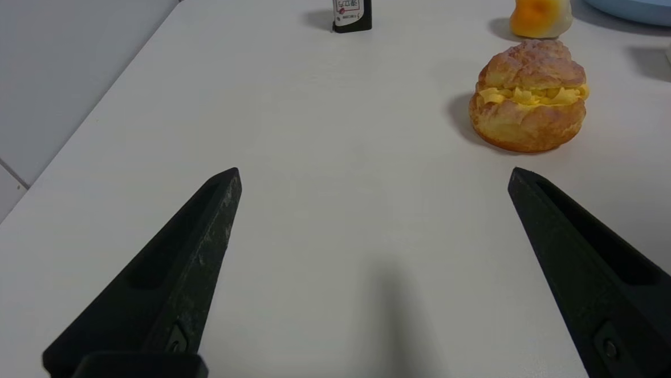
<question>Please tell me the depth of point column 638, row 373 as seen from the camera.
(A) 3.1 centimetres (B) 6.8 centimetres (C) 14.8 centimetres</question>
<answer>(B)</answer>
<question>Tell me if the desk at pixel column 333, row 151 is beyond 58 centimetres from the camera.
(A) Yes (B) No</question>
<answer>(B)</answer>
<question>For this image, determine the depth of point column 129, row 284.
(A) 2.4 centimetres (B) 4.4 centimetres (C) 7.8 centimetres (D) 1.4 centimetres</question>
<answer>(C)</answer>
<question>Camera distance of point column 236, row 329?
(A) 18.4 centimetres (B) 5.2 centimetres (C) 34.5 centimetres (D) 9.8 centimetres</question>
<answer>(A)</answer>
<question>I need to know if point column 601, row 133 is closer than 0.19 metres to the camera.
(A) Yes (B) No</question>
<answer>(B)</answer>
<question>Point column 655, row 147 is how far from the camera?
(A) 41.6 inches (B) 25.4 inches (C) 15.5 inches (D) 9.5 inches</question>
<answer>(D)</answer>
